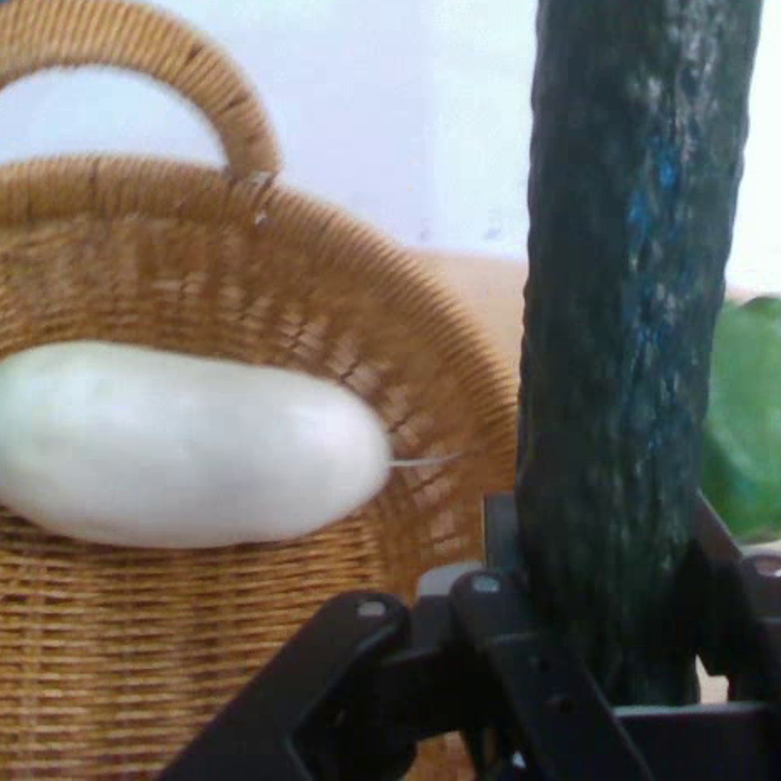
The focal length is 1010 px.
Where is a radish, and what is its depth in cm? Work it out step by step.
Position in the image: (114, 444)
Opposite edges: (161, 547), (190, 356)
Apparent size = sqrt((190 - 161)^2 + (547 - 356)^2) = 193 px
Actual size: about 5.9 cm
Distance = focal length * actual size / apparent size = 1010 * 5.9 / 193 = 30.9 cm
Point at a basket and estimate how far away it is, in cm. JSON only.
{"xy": [36, 654], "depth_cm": 31.7}
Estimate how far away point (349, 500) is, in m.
0.318
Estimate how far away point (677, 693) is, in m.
0.151
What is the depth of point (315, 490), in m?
0.308
